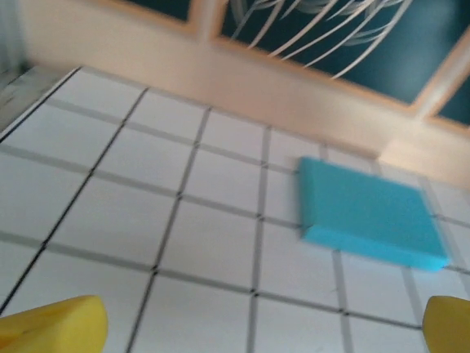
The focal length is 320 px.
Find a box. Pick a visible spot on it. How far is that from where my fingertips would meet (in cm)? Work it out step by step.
Where the fingertips would meet: pixel (264, 312), depth ~ 9.4 cm
Box: pixel (369, 213), depth ~ 41.8 cm
Ahead = object depth - fingertip depth = 41.8 - 9.4 = 32.4 cm
Right of the fingertips ~ 14.1 cm
Down from the fingertips ~ -1.0 cm
Distance = sqrt(ahead**2 + right**2 + down**2) = sqrt(32.4**2 + 14.1**2 + (-1.0)**2) = 35.3 cm
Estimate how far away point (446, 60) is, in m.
0.443
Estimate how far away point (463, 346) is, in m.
0.077
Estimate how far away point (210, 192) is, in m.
0.396
